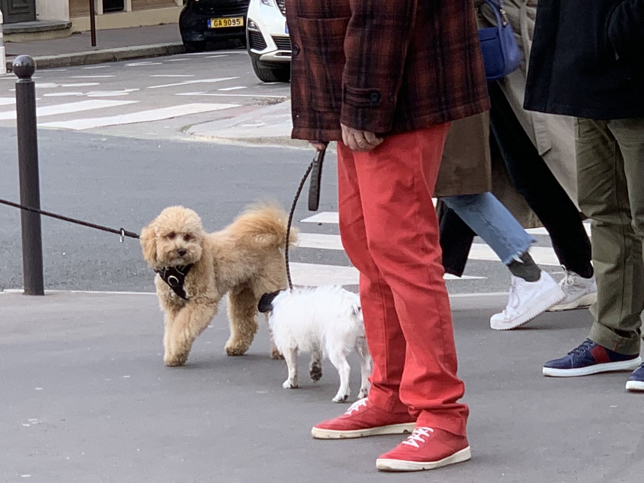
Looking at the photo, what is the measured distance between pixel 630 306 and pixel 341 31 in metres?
1.63

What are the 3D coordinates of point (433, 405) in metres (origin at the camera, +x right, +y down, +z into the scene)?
(0.33, 0.49, 3.50)

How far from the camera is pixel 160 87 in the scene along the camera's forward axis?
59.7 feet

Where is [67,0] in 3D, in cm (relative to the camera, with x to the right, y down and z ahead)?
(-635, -602, 2936)

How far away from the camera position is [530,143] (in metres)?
5.47

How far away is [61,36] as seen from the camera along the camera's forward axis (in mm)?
28891

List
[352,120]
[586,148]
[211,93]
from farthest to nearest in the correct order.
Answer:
[211,93] → [586,148] → [352,120]

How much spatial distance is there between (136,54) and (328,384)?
2204 cm

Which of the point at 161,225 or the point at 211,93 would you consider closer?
the point at 161,225

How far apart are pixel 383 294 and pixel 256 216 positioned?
5.26 ft

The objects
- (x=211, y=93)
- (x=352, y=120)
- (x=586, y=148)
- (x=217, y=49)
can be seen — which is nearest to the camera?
(x=352, y=120)

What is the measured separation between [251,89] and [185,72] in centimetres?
369

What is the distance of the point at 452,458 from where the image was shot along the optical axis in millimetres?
3537

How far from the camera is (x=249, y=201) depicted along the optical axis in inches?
366

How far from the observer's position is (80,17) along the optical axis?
30422 millimetres

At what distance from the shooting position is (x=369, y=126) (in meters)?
3.36

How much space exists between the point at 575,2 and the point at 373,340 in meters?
1.35

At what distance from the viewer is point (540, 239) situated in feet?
26.5

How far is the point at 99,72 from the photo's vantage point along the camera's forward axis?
850 inches

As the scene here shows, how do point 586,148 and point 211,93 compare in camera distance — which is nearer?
point 586,148

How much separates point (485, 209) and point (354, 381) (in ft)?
3.54

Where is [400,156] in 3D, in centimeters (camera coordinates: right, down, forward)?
(23, -25, 344)

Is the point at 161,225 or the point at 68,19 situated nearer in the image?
the point at 161,225
